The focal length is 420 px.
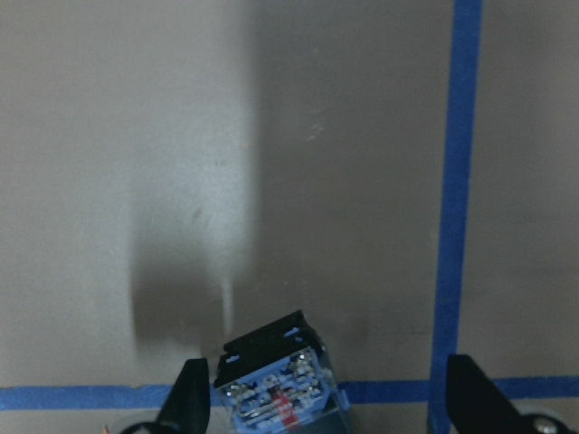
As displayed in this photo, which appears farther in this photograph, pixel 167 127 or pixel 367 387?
pixel 367 387

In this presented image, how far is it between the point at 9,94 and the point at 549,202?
0.659 feet

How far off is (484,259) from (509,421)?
0.214ft

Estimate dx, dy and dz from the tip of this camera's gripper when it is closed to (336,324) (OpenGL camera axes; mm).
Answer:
(5, 17, -1)

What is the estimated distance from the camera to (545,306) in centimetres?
16.5

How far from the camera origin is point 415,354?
166mm

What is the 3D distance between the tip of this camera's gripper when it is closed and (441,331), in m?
0.048

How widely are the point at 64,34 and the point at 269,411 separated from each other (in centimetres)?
14.9

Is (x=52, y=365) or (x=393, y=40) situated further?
(x=52, y=365)

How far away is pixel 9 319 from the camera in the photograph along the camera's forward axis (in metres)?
0.161

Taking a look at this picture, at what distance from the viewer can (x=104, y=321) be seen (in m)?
0.161

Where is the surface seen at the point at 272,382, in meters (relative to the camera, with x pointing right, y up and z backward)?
(-0.007, -0.058, -0.146)

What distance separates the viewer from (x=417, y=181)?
152 mm

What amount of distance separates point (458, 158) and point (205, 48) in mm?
98

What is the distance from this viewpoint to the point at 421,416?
0.172m

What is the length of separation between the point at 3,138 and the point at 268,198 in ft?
0.321

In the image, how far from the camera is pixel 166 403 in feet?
0.387

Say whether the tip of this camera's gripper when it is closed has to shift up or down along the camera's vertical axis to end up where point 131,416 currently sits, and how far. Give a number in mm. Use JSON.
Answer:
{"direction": "down", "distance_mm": 23}

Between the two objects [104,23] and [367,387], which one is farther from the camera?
[367,387]

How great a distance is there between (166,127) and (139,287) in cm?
6.0

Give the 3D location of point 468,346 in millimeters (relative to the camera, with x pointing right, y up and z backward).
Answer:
(70, -52, -167)

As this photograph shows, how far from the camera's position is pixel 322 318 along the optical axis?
0.160 meters

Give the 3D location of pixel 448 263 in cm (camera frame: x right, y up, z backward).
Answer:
(5.9, -1.8, -16.0)

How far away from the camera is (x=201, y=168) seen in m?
0.151

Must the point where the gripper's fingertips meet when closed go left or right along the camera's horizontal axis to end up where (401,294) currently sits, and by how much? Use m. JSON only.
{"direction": "right", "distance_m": 0.030}
